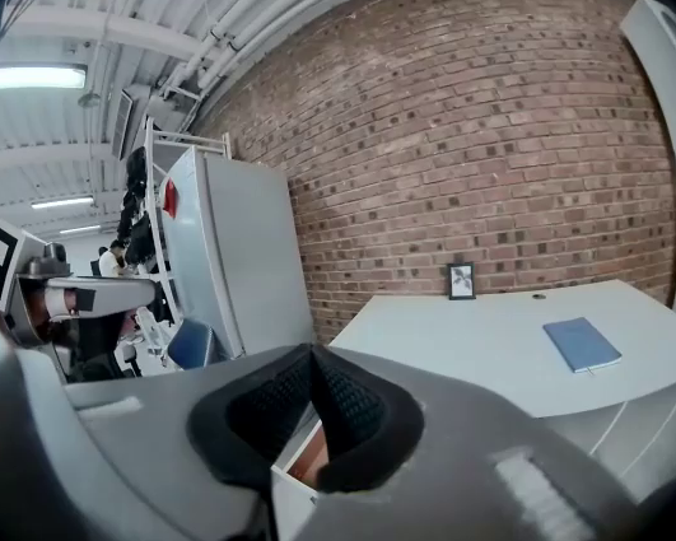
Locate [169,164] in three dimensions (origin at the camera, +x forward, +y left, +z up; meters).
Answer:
(0.958, 1.200, 0.752)

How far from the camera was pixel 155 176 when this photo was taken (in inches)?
30.27

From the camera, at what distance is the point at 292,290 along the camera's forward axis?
99.1 centimetres

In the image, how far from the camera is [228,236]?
0.653 meters

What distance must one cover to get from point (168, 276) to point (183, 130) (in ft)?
5.548

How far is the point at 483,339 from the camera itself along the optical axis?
0.488 metres

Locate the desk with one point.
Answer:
[503, 346]

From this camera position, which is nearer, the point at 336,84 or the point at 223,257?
the point at 223,257

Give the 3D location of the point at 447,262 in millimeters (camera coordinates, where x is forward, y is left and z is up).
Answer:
(792, -470, 26)

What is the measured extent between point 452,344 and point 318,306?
795mm

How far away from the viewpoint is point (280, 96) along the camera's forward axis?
2.960ft

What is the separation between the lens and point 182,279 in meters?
0.745

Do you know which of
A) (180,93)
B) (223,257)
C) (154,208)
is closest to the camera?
(223,257)

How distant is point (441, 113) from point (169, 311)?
5.428 feet

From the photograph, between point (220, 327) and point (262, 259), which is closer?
point (220, 327)

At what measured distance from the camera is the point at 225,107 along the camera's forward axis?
1.134 m

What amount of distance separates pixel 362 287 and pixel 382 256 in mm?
195

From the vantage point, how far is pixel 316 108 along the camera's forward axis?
2.758ft
